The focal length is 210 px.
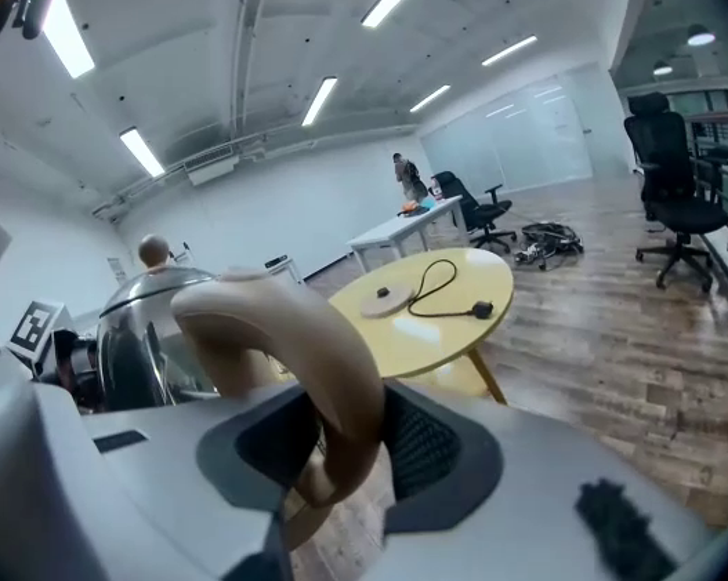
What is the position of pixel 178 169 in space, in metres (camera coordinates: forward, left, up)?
(2.528, 3.244, 2.095)

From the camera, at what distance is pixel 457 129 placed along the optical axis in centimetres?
460.0

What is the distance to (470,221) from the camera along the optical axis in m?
2.206

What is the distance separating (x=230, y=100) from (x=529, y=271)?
4.510 metres

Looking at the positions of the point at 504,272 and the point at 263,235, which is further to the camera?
the point at 263,235

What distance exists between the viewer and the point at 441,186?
2.402m

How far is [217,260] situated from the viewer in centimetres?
357.1

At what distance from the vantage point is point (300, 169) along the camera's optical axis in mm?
4201

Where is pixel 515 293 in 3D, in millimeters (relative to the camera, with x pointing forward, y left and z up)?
(1430, -1176, -36)

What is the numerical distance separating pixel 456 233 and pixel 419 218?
89.40 inches

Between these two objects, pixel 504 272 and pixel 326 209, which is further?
pixel 326 209

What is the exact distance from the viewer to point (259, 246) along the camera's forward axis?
396.1 centimetres

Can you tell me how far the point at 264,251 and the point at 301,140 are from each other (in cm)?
259.3

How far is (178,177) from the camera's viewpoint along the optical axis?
9.592ft

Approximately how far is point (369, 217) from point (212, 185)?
12.309 feet

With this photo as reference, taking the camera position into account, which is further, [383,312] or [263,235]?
[263,235]

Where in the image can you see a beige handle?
(308, 337)

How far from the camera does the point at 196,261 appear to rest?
336.2cm
